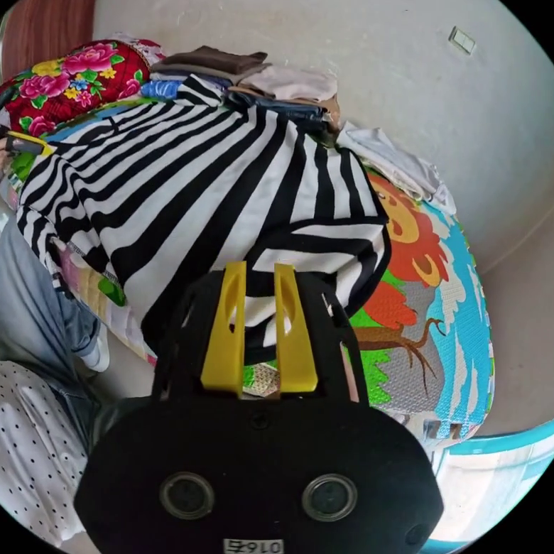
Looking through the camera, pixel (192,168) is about 341 millimeters away.
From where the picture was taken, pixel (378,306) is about 296 millimeters away.
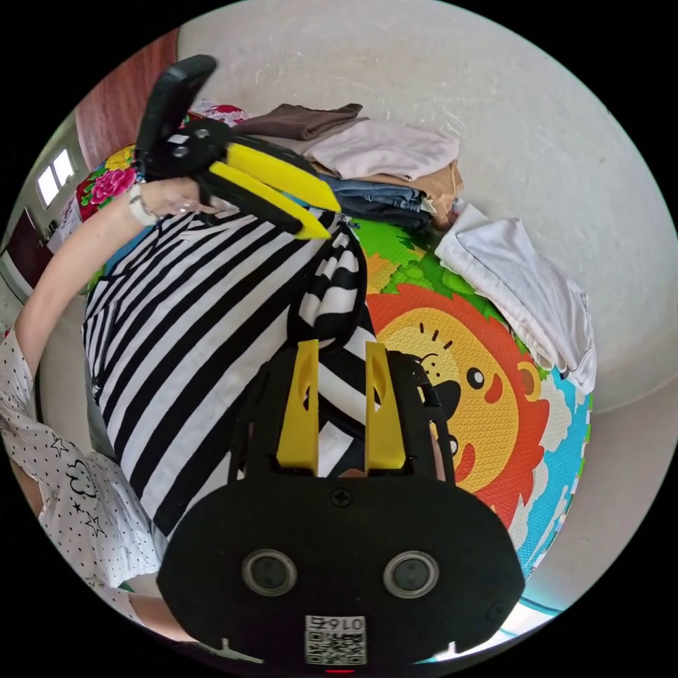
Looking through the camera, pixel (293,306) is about 310 millimeters away.
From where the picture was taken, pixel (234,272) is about 342 millimeters away.
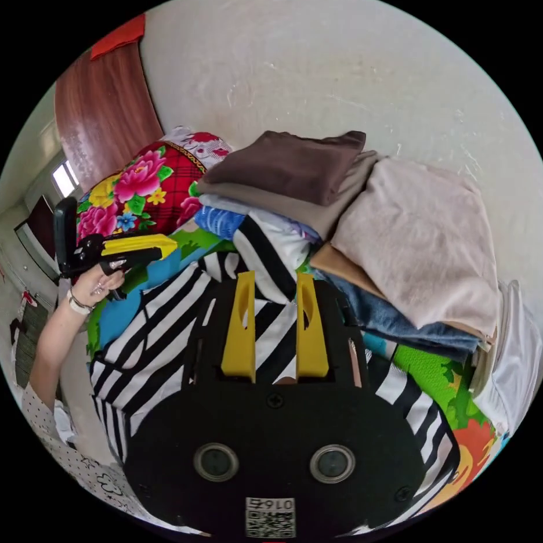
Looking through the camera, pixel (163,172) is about 561 millimeters away.
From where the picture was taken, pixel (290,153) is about 372 millimeters away.
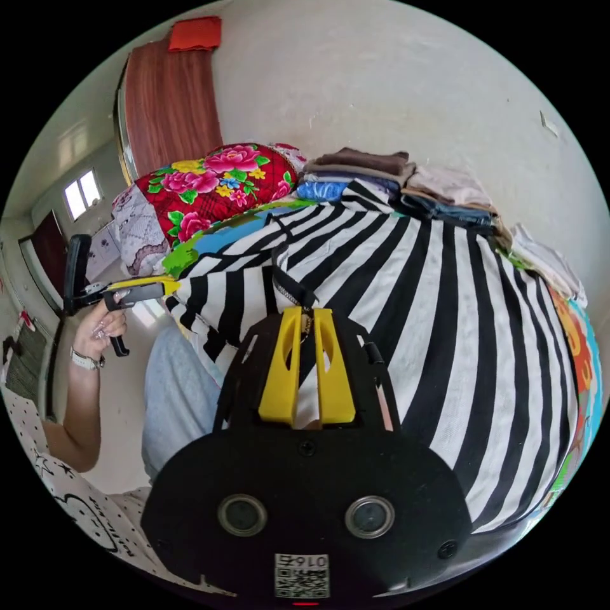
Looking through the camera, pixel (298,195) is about 760 millimeters away.
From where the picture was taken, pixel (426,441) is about 131 millimeters away.
